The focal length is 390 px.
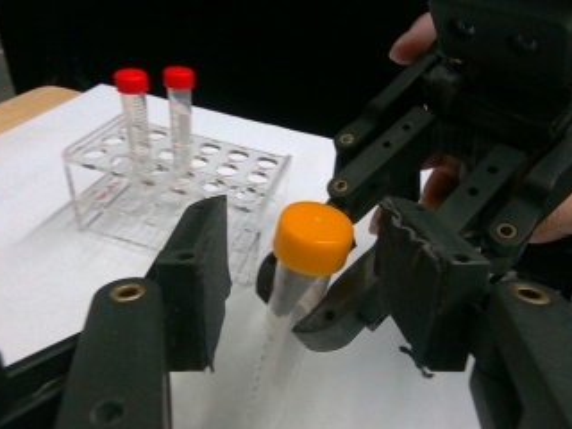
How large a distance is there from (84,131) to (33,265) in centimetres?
21.6

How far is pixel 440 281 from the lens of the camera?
2.80 inches

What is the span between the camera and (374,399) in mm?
238

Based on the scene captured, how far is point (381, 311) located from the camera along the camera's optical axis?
0.131 m

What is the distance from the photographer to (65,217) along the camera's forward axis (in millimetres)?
323

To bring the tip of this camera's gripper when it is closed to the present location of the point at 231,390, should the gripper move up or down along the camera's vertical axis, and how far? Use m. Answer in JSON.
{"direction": "down", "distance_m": 0.097}

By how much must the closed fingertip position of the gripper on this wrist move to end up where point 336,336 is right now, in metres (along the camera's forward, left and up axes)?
(0.008, -0.012, -0.031)

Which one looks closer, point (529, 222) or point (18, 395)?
point (18, 395)

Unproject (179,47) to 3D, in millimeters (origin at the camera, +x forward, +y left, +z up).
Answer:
(1083, 302, 473)

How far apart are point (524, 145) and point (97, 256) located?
0.284 m

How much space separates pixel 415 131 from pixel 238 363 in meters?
0.175

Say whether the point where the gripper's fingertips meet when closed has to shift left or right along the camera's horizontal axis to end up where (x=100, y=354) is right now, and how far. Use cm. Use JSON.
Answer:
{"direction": "left", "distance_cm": 3.1}

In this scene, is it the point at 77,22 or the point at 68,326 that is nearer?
the point at 68,326

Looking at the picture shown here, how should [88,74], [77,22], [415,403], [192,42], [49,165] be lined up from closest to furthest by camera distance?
1. [415,403]
2. [49,165]
3. [192,42]
4. [77,22]
5. [88,74]

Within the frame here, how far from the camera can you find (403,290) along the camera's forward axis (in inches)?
3.34

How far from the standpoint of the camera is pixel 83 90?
4.514ft

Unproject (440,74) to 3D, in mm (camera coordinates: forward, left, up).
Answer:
(152, -59, 54)

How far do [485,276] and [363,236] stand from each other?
0.293 meters

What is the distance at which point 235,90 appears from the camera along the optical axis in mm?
1072

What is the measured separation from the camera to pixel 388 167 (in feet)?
0.486

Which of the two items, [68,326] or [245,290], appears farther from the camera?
[245,290]

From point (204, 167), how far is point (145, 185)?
46 millimetres

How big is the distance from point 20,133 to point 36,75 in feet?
3.635

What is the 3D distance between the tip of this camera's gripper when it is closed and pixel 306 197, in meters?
0.284

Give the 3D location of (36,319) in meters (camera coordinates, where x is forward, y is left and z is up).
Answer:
(0.245, 0.163, -0.068)

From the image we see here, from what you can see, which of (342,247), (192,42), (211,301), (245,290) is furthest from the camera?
(192,42)

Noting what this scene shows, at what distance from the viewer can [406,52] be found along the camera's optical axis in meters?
0.169
